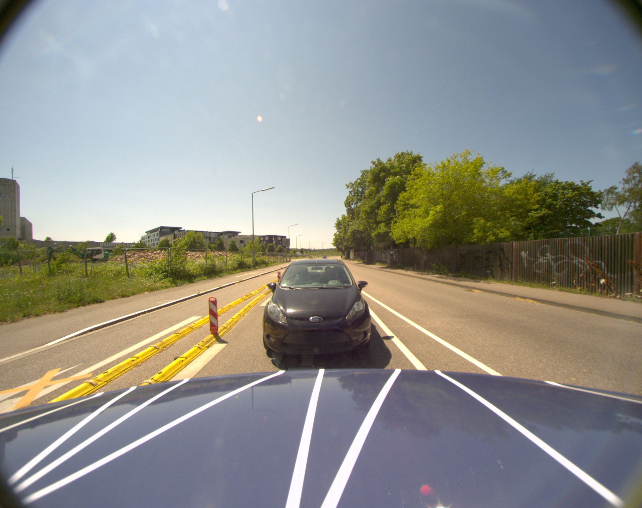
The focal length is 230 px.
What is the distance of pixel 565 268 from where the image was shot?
347 inches

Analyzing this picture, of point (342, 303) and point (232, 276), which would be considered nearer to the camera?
point (342, 303)

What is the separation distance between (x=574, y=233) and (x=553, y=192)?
10589 mm

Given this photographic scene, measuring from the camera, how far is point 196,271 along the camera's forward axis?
1427 cm

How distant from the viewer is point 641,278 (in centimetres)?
674

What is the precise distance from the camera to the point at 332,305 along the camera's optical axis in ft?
11.3

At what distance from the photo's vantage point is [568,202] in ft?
152

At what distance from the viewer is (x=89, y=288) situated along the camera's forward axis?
26.7ft

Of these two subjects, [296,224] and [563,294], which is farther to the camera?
[296,224]

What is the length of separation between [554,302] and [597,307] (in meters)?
0.95

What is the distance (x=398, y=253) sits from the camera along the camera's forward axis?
79.0 feet

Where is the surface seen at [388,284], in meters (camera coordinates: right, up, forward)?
(3.70, -1.59, 12.66)

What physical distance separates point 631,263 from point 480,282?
5.60 metres

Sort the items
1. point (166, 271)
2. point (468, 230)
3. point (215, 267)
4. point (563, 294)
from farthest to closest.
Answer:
1. point (215, 267)
2. point (468, 230)
3. point (166, 271)
4. point (563, 294)

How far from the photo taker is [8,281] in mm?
12263

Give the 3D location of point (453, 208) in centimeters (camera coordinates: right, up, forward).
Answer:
(948, 346, 1626)

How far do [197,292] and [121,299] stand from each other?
2557 mm

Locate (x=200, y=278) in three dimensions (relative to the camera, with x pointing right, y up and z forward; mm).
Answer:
(-7942, -1412, 14763)

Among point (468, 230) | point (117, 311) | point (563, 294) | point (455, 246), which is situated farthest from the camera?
point (455, 246)

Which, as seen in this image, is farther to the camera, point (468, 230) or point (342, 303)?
point (468, 230)

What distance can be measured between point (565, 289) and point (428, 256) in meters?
9.80

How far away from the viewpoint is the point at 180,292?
10.3 meters

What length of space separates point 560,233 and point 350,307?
2368 inches
